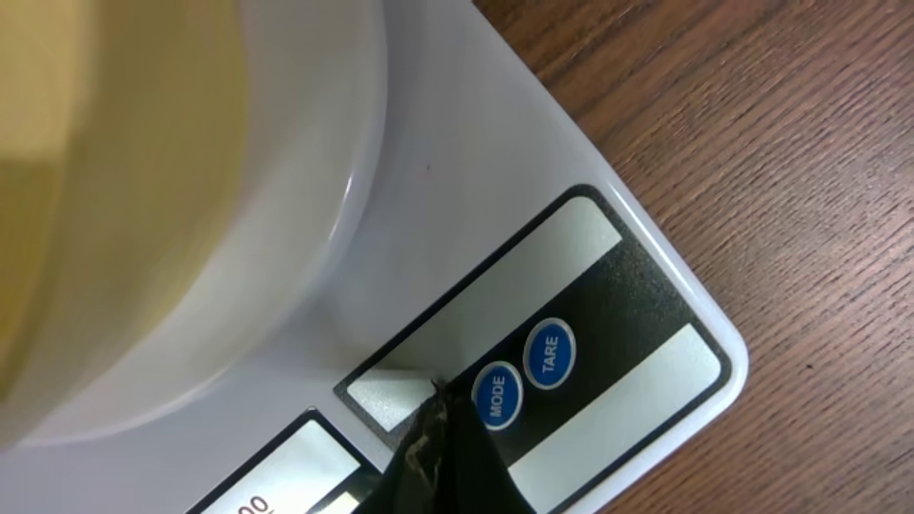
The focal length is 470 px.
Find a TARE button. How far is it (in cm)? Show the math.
Pixel: (550, 350)
Endpoints: (549, 319), (549, 389)
Size in the image = 389 - 319 = 70 px
Real size: about 1.5 cm
Distance = focal length * real size / size in the image = 470 * 1.5 / 70 = 10.1 cm
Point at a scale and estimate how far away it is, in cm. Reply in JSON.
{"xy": [576, 329], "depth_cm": 9.8}
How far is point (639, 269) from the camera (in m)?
0.097
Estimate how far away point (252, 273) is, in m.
0.082
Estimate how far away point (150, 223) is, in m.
0.080
